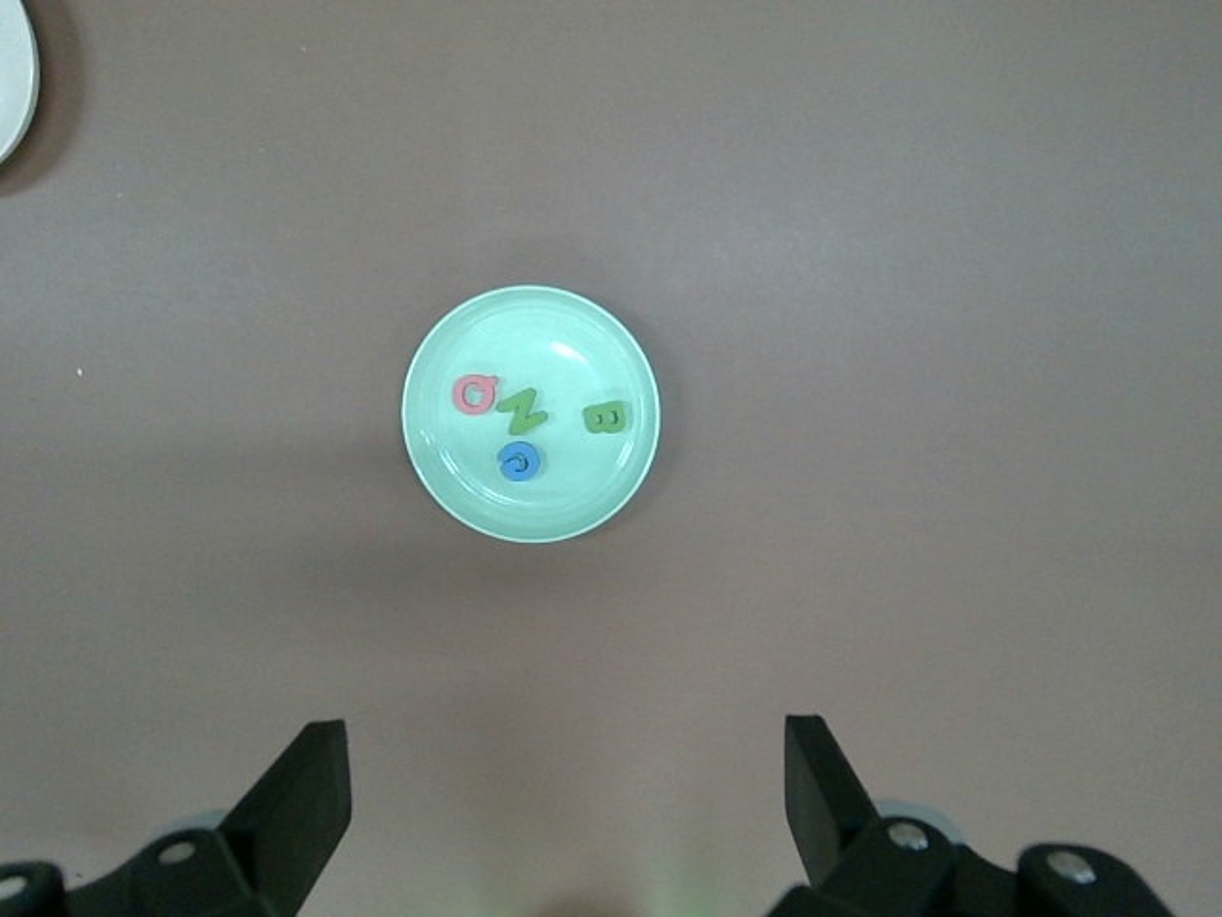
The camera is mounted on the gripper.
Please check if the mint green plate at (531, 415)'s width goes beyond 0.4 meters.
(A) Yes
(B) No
B

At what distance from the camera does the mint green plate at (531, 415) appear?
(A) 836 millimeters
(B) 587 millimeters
B

